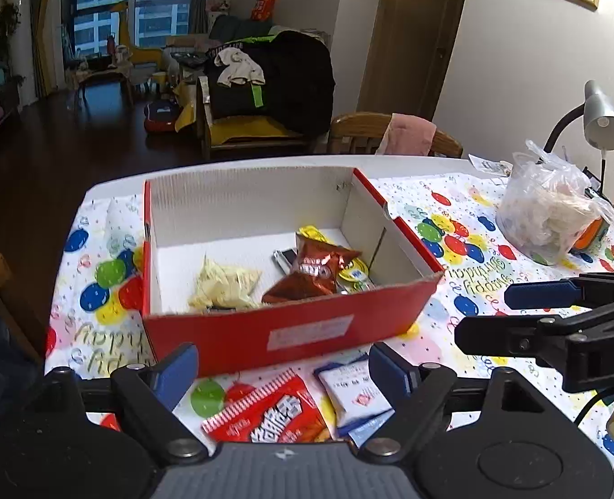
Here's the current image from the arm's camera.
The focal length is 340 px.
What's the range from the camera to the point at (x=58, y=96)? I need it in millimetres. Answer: 3147 mm
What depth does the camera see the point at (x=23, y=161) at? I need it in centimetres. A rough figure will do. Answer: 190 cm
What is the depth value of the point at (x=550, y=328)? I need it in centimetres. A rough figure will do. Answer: 11 cm
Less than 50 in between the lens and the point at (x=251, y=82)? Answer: No
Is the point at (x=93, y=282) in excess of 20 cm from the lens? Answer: Yes
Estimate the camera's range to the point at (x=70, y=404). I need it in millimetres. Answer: 65 mm
